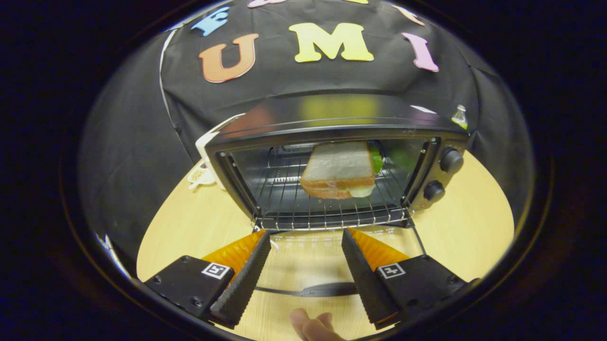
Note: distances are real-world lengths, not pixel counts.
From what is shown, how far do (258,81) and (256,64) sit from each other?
10.8 centimetres

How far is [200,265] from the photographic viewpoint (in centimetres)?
6.1

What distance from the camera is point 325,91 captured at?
583 millimetres

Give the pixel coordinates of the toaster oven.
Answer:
(332, 142)

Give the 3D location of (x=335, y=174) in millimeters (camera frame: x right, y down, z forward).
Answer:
(36, -2, 198)

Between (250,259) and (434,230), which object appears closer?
(250,259)

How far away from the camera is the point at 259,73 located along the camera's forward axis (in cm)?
53.0

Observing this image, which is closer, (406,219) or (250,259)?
(250,259)

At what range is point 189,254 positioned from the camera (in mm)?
201

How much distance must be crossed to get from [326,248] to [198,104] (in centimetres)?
91.7

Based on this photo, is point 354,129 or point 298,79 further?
point 298,79

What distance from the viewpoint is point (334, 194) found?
20.1 cm

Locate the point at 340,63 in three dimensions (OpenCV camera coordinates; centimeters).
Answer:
(14.5, -57.5, 49.7)

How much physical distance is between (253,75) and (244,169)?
0.640m

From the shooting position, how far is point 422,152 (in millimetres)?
149

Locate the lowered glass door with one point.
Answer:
(303, 270)

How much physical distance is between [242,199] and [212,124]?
2.338 ft

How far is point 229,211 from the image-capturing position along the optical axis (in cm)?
30.7

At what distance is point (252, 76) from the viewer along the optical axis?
0.539 m
